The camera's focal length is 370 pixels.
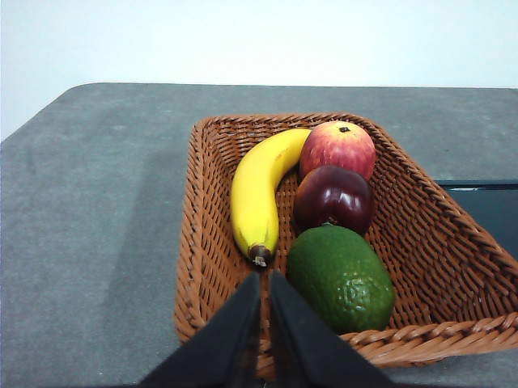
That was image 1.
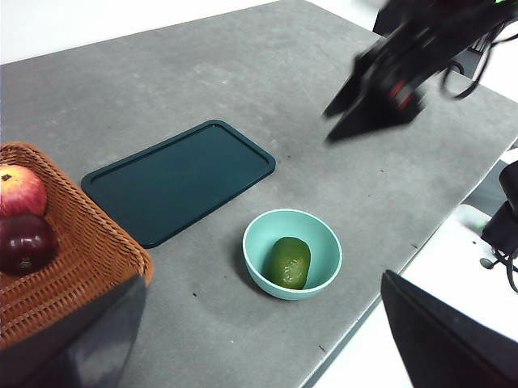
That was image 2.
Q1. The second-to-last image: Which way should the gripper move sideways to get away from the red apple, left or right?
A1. Left.

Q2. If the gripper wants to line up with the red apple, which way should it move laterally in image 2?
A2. Left.

